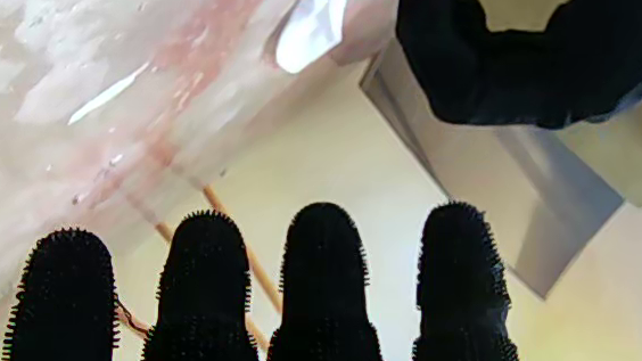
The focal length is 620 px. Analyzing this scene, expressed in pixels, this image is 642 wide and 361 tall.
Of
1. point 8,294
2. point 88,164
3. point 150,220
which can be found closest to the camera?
point 88,164

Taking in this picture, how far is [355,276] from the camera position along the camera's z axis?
122mm

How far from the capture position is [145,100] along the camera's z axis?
1.053 feet

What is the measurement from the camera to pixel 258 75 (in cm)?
45.9

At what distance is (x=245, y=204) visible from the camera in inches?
27.65

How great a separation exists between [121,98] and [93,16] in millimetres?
81

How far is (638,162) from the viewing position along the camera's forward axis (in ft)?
1.580

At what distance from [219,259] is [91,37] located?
14.7 cm

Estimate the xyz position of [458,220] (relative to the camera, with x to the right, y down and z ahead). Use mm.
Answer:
(27, 8, 124)

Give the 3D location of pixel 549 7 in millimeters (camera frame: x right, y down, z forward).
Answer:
(172, -131, 466)

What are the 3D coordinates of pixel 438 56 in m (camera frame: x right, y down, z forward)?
(0.041, -0.043, 0.217)

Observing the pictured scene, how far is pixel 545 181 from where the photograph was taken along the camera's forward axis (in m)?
0.851

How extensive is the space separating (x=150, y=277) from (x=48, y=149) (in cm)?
38.0

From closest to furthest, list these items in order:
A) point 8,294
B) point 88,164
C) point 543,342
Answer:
point 88,164 → point 8,294 → point 543,342

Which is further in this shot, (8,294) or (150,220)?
(150,220)

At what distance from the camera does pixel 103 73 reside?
10.21 inches

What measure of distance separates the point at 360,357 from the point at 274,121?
56.8 cm

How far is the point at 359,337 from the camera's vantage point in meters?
0.114

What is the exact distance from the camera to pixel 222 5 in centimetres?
29.5

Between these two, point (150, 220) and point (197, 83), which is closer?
point (197, 83)

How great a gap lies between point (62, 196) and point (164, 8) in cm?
14.4
